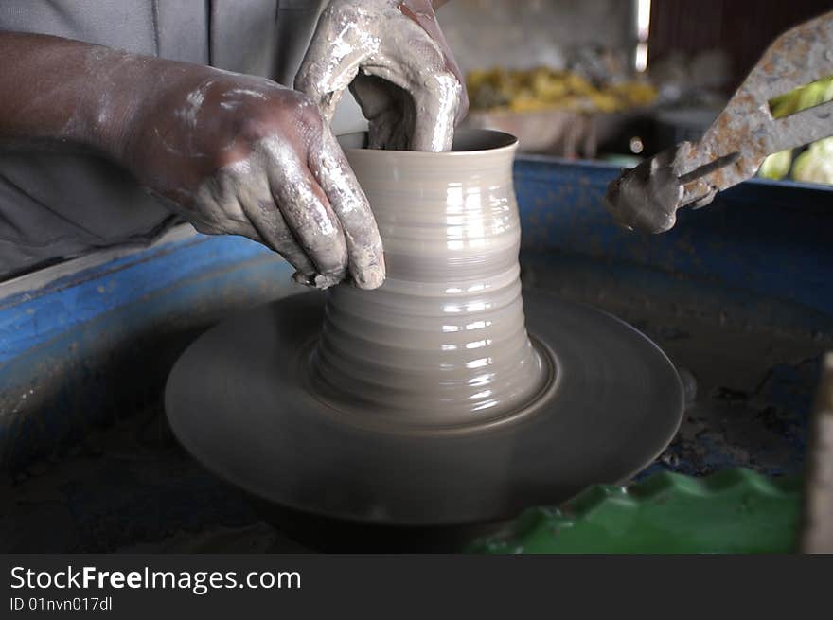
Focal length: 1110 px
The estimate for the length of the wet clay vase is 19.2 cm.
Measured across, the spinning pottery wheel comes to 31.8 cm.
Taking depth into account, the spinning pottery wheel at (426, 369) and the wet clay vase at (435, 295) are 4.9 cm apart.
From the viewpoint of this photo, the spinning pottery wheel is 71.5 cm away.
